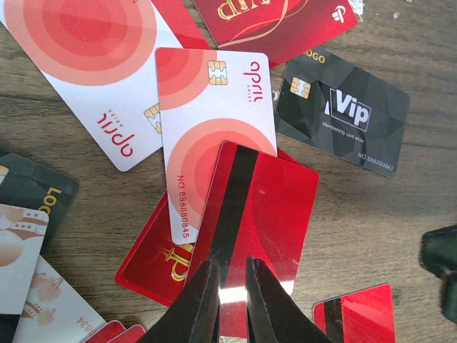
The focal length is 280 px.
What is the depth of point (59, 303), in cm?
10.3
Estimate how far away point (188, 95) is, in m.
0.124
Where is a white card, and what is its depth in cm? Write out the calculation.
Position in the image: (215, 93)
Edge pixels: (163, 146), (275, 136)
Size in the image = √((275 − 163)² + (146 − 136)²) = 112 px
Physical size ≈ 5.4 cm
Distance = focal length × physical size ÷ size in the image = 280 × 5.4 ÷ 112 = 13.5 cm
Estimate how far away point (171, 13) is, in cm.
12.4
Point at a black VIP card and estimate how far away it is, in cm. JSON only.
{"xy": [335, 107], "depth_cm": 15.2}
